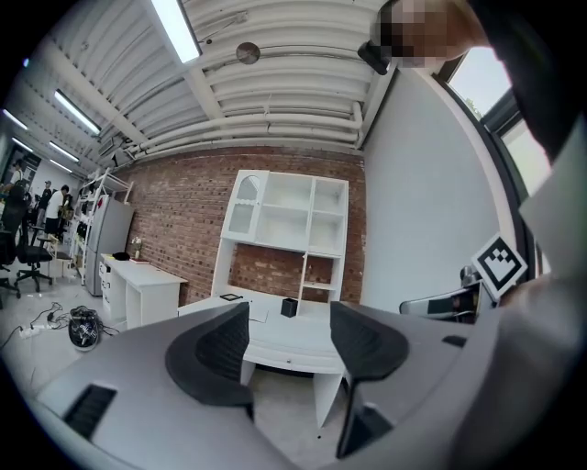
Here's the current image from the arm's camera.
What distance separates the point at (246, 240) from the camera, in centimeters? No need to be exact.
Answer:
~106 centimeters
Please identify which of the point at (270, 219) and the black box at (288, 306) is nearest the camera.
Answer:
The black box at (288, 306)
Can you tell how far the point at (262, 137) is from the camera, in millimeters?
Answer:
~1485 millimeters
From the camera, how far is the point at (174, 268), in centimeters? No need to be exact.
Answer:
~138 centimeters
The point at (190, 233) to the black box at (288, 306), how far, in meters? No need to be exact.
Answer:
~1.41 meters
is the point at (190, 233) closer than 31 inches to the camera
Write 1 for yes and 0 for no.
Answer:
0
